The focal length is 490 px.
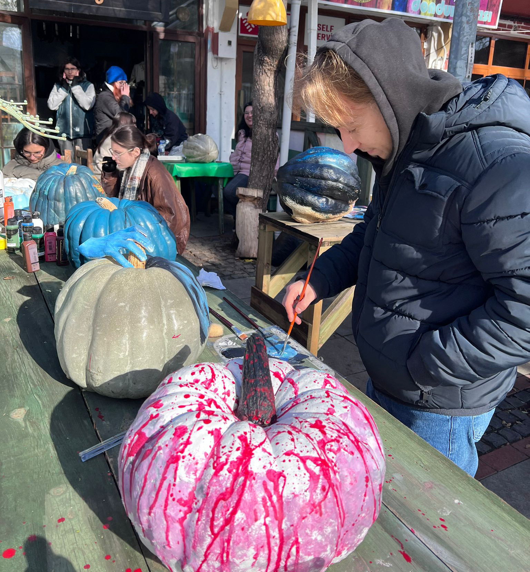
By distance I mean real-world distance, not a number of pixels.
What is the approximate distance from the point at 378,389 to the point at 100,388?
3.15 feet

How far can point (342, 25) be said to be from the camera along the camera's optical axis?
35.4 feet

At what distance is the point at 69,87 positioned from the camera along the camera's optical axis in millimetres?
8312

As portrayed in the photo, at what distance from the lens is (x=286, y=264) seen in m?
4.25

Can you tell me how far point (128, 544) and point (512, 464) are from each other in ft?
8.77

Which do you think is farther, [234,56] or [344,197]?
[234,56]

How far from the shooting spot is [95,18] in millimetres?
9078

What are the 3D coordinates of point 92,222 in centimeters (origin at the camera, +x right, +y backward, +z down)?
(-91, -258, -34)

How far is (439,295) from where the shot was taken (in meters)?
1.48

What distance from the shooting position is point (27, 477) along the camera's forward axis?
1.22 metres

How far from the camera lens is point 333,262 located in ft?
6.64

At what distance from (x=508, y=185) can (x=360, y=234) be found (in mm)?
873

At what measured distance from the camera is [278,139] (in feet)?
23.8

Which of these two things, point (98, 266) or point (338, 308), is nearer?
point (98, 266)

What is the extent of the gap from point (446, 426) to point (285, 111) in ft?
20.6

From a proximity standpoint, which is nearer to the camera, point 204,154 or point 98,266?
point 98,266

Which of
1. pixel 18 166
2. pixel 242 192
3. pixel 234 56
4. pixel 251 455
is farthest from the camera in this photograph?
pixel 234 56

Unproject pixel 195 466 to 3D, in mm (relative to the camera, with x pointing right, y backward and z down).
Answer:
(-133, -941, 346)

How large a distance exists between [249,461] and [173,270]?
975mm

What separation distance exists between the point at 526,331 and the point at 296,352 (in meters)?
0.88

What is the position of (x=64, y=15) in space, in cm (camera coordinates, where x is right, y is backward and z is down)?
(-364, -890, -491)

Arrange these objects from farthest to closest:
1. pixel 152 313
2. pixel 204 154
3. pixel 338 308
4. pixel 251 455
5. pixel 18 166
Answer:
1. pixel 204 154
2. pixel 18 166
3. pixel 338 308
4. pixel 152 313
5. pixel 251 455

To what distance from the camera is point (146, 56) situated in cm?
953
